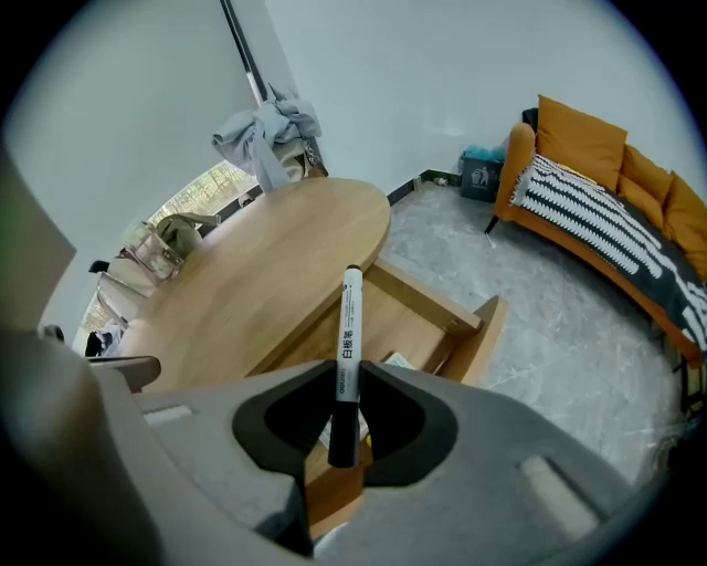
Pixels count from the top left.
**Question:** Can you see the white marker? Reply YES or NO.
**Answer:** YES

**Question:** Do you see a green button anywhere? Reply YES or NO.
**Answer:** NO

